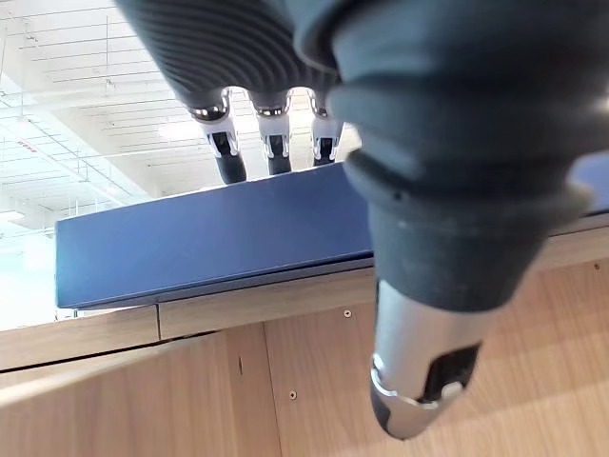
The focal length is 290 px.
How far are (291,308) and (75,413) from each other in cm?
8.3

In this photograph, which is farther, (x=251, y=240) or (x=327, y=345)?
(x=327, y=345)

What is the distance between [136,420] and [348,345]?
0.307m

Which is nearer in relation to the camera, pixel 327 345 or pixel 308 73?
pixel 308 73

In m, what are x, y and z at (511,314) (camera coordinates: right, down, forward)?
(0.269, 0.104, 0.395)

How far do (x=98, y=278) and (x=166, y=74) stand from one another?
77 millimetres

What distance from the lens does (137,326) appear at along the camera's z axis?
0.126 meters

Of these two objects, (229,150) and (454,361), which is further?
(229,150)

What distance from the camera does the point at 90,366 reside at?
0.395 ft

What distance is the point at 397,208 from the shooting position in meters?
0.053

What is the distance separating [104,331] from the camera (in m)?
0.126

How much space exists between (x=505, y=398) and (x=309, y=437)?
0.256 metres

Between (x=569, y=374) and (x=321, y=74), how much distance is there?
1.667 ft

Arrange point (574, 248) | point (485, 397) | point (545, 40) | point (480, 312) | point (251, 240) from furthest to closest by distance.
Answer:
1. point (485, 397)
2. point (574, 248)
3. point (251, 240)
4. point (480, 312)
5. point (545, 40)

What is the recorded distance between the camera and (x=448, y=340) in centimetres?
6.6

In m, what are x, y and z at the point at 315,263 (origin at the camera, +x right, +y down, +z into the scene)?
(0.001, 0.010, 0.110)

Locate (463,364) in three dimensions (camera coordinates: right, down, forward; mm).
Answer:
(37, 31, 72)

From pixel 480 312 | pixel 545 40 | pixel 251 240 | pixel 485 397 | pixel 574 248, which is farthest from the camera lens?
pixel 485 397

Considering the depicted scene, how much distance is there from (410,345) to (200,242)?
83mm

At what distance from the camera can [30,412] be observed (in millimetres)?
89

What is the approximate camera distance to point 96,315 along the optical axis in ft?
0.415

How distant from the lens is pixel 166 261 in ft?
0.358

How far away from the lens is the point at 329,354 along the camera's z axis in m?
0.382
